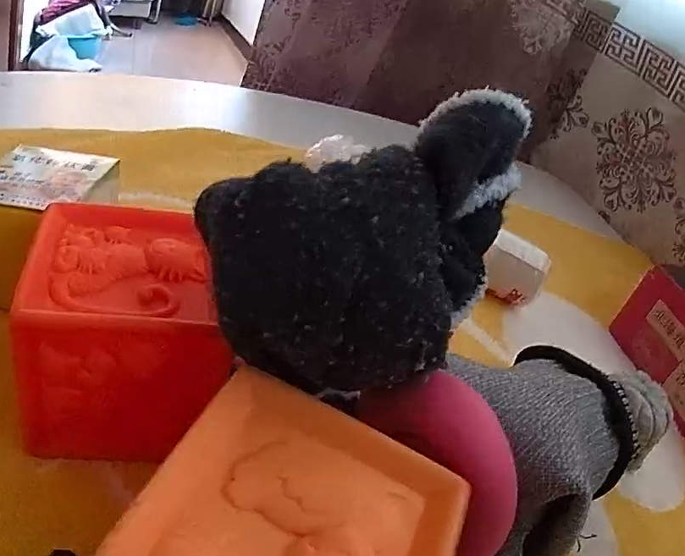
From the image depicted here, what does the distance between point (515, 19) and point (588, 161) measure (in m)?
0.200

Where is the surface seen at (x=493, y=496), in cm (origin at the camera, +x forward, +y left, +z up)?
(10.5, -3.5, -4.6)

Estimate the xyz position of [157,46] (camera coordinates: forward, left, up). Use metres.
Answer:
(3.150, 1.127, 1.643)

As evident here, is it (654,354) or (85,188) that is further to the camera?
(654,354)

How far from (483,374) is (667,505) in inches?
6.46

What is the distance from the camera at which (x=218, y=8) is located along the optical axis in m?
3.940

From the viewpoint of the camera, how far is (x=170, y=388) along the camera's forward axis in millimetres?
118

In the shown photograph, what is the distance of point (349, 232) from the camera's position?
88 millimetres

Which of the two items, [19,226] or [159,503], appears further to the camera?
[19,226]

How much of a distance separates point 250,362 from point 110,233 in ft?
0.202

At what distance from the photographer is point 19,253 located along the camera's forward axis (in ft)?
0.478

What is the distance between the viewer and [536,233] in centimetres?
41.6

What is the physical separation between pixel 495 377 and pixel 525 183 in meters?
0.467

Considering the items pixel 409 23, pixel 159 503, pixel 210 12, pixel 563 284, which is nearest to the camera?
pixel 159 503

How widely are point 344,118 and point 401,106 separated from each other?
0.224 metres

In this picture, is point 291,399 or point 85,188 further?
point 85,188

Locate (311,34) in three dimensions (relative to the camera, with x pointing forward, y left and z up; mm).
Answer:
(539, 21, 276)

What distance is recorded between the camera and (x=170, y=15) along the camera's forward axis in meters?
3.807

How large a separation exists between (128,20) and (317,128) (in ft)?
12.576

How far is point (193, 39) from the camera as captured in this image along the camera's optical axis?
352.8cm

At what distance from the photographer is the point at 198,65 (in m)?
2.946

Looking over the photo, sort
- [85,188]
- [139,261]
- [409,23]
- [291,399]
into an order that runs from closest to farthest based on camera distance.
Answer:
[291,399] → [139,261] → [85,188] → [409,23]

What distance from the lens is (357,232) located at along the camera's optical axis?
89 millimetres
